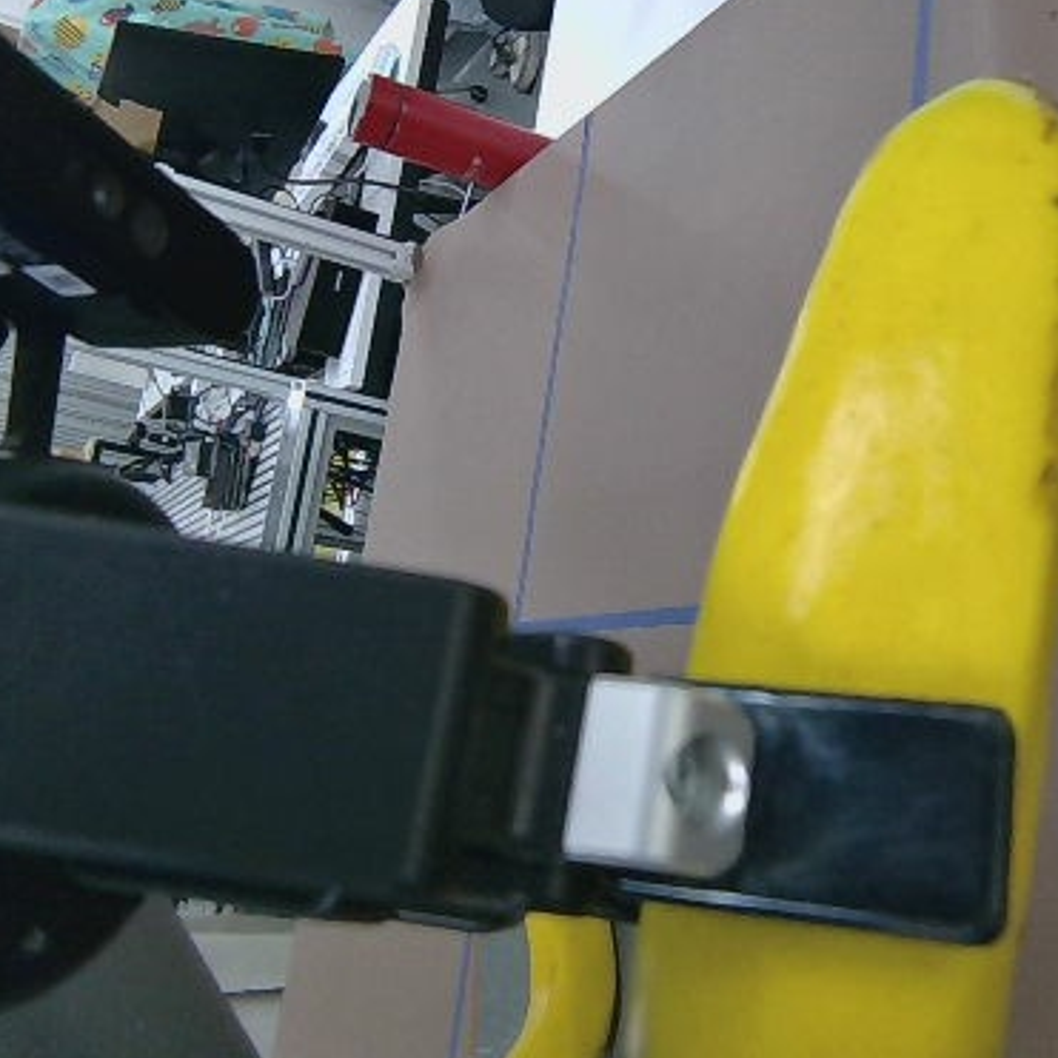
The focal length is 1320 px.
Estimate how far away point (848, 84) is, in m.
0.70
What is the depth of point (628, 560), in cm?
79.2
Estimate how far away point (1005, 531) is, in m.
0.14
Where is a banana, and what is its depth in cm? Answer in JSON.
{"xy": [891, 560], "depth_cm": 14.5}
